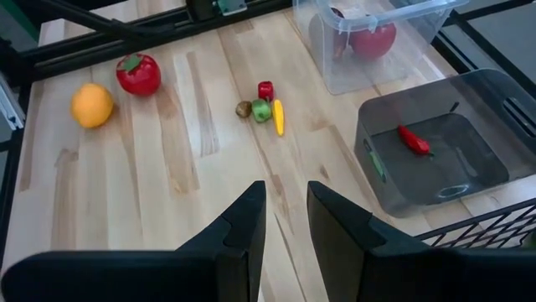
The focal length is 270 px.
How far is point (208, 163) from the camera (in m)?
0.405
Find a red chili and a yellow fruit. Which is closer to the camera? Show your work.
Red chili: at (420, 146), depth ≈ 36.8 cm
Yellow fruit: at (92, 103), depth ≈ 42.3 cm
Depths: 36.8 < 42.3
Answer: red chili
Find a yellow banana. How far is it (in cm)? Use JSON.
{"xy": [278, 112], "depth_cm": 41.8}
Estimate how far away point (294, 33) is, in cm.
52.4
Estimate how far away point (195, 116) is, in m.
0.449
